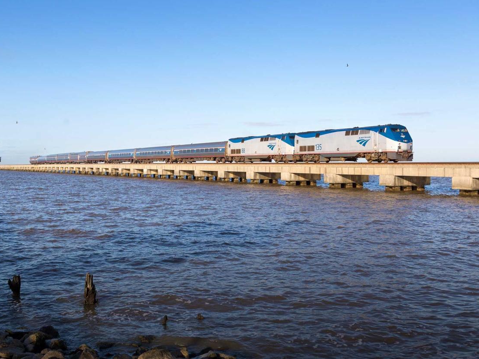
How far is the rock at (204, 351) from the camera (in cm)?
759.0
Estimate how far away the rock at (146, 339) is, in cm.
821.1
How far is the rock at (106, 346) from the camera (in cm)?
796.1
